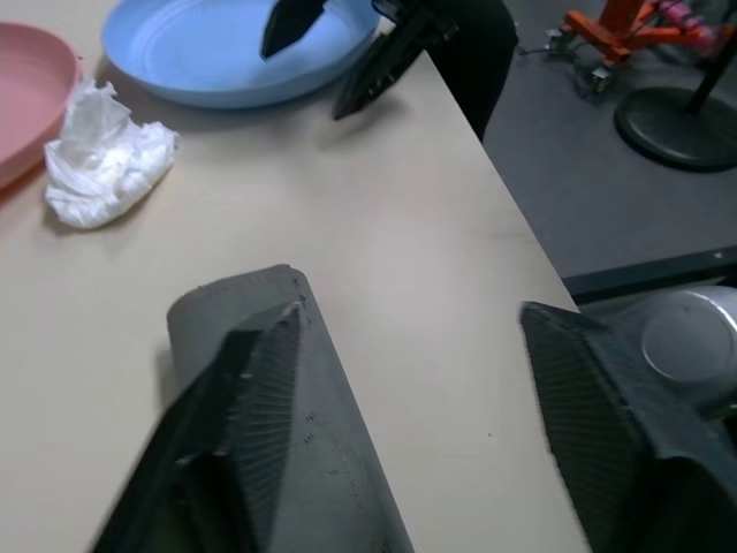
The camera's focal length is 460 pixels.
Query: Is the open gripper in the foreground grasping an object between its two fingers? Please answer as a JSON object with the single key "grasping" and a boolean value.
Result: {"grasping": false}
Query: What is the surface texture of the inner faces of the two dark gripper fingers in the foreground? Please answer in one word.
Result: Ridged
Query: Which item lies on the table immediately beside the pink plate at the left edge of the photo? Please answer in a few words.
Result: A crumpled white tissue
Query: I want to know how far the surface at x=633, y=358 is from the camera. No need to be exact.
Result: 3 inches.
